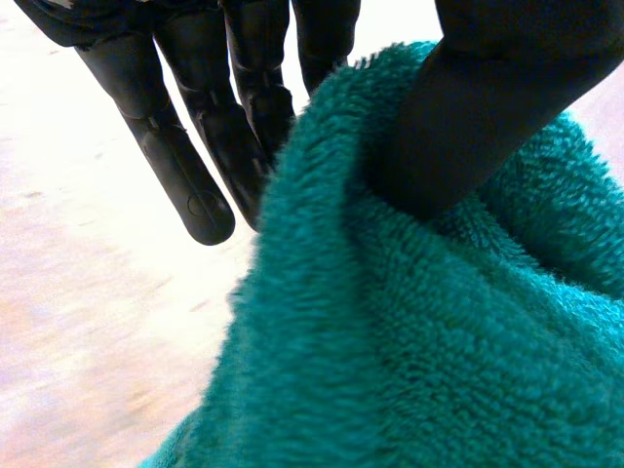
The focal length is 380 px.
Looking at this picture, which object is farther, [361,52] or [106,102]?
[361,52]

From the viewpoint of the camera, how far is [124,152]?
596 millimetres

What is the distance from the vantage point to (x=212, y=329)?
53.7 centimetres

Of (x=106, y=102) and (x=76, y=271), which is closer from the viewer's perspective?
(x=76, y=271)

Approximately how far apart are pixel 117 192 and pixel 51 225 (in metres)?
0.098

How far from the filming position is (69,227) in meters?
0.540

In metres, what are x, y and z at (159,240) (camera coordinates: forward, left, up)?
(0.563, 0.226, -0.004)

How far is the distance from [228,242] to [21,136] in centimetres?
34.7

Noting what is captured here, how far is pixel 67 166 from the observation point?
0.569 metres

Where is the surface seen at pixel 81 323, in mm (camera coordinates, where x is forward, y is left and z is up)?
(502, 306, -114)

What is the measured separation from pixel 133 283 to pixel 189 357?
0.131 metres

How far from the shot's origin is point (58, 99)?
60.2 centimetres

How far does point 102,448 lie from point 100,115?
48.3 cm

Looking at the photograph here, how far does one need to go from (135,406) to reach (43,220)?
288mm

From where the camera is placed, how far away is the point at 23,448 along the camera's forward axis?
445mm

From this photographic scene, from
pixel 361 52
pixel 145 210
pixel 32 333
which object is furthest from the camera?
pixel 361 52

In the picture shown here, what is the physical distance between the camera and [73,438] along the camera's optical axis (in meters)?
0.458

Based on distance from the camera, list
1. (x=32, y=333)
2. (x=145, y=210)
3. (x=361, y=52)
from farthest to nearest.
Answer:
(x=361, y=52)
(x=145, y=210)
(x=32, y=333)

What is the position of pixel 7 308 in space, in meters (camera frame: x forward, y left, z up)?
(0.489, 0.394, -0.092)

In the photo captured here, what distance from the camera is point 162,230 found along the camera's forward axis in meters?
0.568

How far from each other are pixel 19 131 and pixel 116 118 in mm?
136

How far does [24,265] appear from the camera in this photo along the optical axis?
0.511 metres
